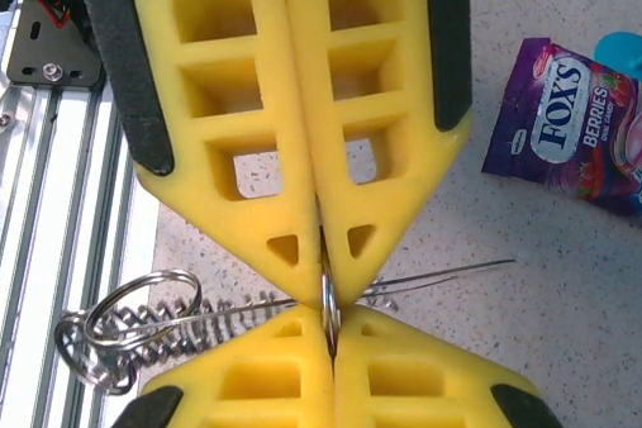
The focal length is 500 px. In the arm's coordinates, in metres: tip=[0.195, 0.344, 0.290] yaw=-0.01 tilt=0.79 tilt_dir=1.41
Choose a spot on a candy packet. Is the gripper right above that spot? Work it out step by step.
Candy packet: at (602, 136)
Where the gripper would land: (276, 317)
Offset right in the picture ≈ 0.255 m
Offset up in the picture ≈ 0.136 m
Picture right, in the arm's axes = (cos(yaw), sin(yaw)) = (cos(-0.01), sin(-0.01)) = (1.000, -0.010)
Picture up, in the arm's axes = (-sin(yaw), cos(yaw)) = (0.010, 1.000)
Move = offset right × picture right + offset up × picture up = 0.255 × (1.000, -0.010) + 0.136 × (0.010, 1.000) = (0.256, 0.133) m
Goal = tip + move = (0.195, 0.344) + (0.256, 0.133) = (0.451, 0.477) m
Length of the move = √(0.256² + 0.133²) = 0.288 m
Lined up (within 0.02 m)? 0.288 ≥ 0.02, so no
